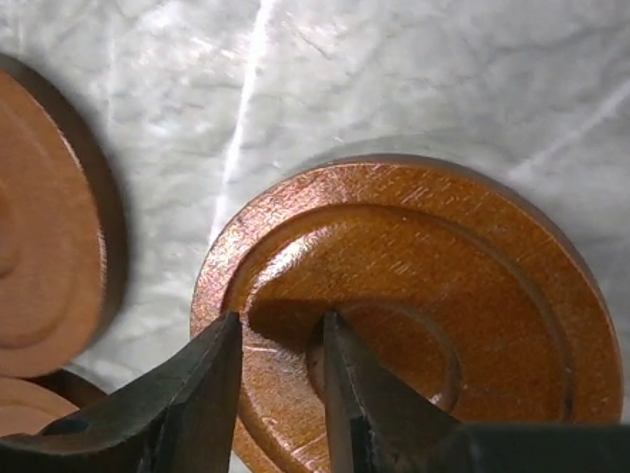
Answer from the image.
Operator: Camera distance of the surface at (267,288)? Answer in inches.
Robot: 5.9 inches
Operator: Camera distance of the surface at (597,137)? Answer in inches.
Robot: 4.7 inches
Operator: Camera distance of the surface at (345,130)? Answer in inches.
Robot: 5.4 inches
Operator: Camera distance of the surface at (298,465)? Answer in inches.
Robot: 6.4 inches
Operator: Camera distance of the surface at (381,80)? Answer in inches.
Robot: 5.2 inches
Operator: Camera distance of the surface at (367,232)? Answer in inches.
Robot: 5.3 inches
